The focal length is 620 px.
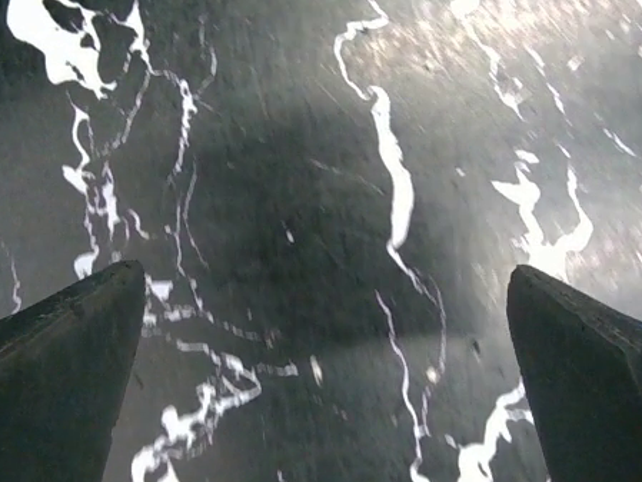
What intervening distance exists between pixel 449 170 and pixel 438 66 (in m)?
0.032

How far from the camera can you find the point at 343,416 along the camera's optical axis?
0.671ft

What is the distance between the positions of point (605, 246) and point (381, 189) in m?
0.072

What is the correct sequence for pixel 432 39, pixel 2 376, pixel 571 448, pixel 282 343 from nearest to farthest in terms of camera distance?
pixel 2 376, pixel 571 448, pixel 432 39, pixel 282 343

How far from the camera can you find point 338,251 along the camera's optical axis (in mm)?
193

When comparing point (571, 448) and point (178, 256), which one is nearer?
point (571, 448)

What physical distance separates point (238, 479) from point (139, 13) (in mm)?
152

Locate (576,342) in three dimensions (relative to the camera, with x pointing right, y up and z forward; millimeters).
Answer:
(45, -18, 109)

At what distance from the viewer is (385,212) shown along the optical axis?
0.626 ft

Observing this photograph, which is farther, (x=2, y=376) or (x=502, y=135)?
(x=502, y=135)

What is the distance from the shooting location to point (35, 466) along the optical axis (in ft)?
0.328

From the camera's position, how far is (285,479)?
0.209m

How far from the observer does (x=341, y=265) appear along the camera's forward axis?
194 mm

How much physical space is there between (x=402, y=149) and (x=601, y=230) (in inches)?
2.64

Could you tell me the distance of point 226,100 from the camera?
0.185 meters

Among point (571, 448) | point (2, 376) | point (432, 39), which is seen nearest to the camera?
point (2, 376)

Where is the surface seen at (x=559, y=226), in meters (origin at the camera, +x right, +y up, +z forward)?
(0.074, 0.005, 0.190)

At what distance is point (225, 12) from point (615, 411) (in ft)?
0.481

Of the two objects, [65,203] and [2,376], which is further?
[65,203]

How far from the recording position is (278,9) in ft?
0.589

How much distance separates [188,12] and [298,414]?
0.428 feet

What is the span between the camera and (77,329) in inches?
4.52

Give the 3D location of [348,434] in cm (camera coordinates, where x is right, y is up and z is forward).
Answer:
(0.9, -6.3, 20.6)
